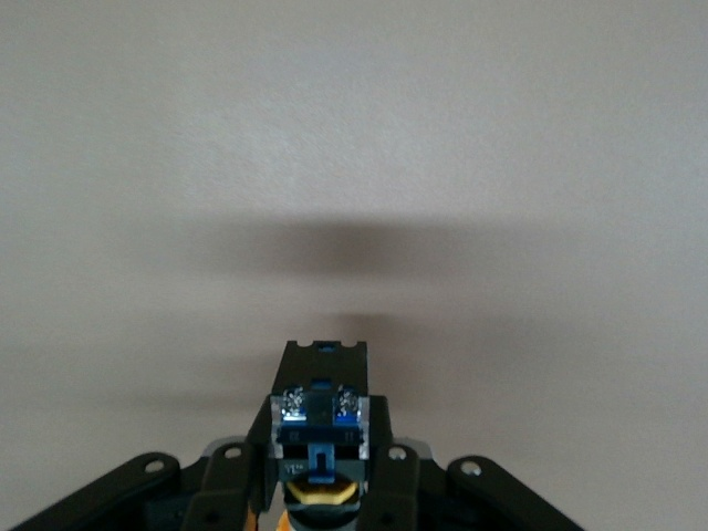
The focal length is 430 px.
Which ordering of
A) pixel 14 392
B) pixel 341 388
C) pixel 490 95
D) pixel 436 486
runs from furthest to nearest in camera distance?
1. pixel 14 392
2. pixel 490 95
3. pixel 341 388
4. pixel 436 486

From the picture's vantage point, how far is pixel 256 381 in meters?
0.239

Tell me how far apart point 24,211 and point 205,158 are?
0.101 metres

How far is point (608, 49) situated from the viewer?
21.2 cm

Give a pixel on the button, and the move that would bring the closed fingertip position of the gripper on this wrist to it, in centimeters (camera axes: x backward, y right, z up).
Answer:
[319, 425], offset (3.6, 0.0, 1.2)

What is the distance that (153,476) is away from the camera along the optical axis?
4.16 inches

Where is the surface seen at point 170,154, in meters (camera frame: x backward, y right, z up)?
(-0.220, -0.096, 0.058)

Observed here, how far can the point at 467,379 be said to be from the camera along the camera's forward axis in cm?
24.0

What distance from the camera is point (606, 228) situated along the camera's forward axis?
0.744ft

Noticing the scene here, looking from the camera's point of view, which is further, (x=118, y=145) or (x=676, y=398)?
(x=676, y=398)

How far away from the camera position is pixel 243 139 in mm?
219

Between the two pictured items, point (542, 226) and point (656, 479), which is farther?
point (656, 479)

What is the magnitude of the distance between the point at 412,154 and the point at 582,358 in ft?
0.486

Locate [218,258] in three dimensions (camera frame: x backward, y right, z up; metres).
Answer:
(-0.228, -0.074, 0.005)

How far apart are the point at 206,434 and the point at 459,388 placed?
5.79 inches

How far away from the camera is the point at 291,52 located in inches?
8.35

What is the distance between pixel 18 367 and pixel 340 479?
213 millimetres

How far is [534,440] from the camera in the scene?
24.6 centimetres
